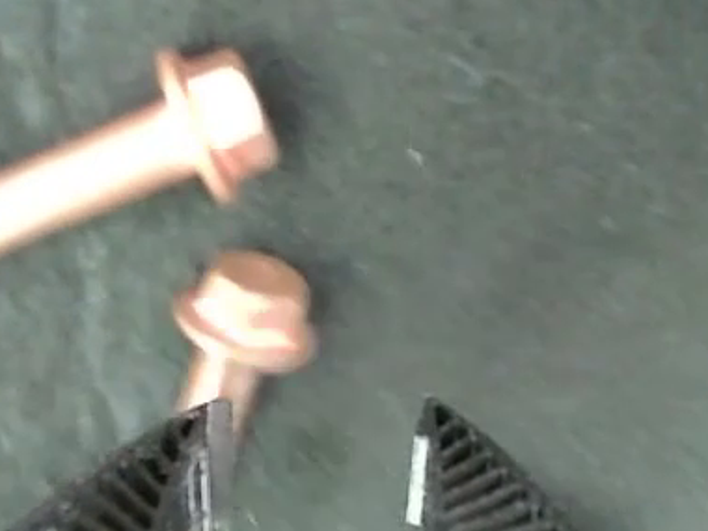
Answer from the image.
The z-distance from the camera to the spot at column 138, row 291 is 0.12 m.
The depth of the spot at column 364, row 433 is 0.14 m.
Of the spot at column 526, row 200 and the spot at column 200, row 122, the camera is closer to the spot at column 200, row 122.
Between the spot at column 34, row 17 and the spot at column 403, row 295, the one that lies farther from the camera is the spot at column 403, row 295.
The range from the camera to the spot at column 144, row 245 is 0.12 m.
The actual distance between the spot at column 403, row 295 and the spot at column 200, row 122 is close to 0.04 m.
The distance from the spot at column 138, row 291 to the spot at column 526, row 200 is 0.06 m.
